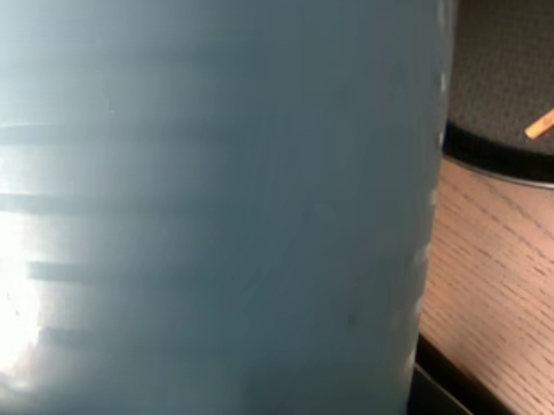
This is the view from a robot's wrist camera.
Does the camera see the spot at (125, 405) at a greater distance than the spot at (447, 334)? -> No
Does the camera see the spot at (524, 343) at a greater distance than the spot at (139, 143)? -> Yes
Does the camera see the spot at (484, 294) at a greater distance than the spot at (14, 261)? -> Yes
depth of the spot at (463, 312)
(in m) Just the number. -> 0.420
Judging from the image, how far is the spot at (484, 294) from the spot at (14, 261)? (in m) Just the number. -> 0.387
